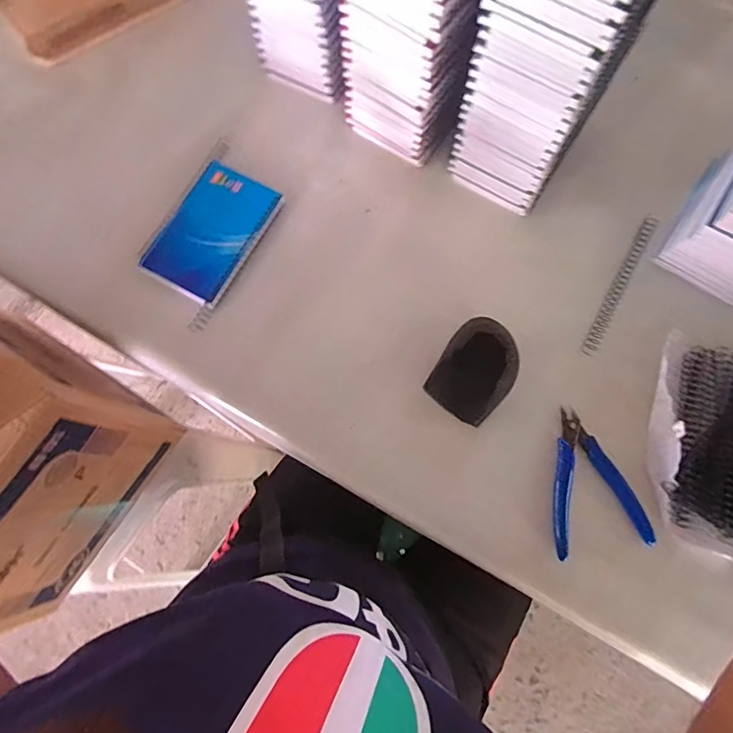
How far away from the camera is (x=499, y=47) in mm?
362

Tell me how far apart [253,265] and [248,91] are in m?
0.198

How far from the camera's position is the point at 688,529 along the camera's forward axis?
40.4 cm

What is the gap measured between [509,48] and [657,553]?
15.95 inches

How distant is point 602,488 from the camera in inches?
16.75

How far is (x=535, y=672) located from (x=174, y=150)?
1.191 m

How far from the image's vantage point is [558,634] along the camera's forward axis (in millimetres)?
1114

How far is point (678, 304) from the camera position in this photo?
1.497 ft

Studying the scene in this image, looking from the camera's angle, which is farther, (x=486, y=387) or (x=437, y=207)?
(x=437, y=207)

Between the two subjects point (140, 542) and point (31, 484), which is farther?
point (140, 542)

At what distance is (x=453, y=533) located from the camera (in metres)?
0.426

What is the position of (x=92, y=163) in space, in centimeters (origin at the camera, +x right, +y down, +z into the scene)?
(-27.7, -20.6, 50.8)

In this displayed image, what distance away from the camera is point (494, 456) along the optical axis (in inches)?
16.95

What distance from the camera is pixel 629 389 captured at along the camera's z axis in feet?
1.447

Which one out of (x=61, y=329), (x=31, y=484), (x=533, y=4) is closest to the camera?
(x=533, y=4)

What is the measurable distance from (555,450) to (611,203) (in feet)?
0.825

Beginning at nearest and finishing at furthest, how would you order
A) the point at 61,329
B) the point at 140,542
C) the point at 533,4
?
the point at 533,4, the point at 140,542, the point at 61,329

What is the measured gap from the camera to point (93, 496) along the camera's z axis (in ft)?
1.797

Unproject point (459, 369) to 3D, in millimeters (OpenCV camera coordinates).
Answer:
(80, 2, 431)

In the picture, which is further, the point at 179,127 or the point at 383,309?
the point at 179,127

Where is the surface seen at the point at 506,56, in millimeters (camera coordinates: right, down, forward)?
(102, -225, 365)

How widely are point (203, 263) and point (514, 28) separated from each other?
1.031 feet

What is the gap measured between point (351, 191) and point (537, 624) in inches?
41.42
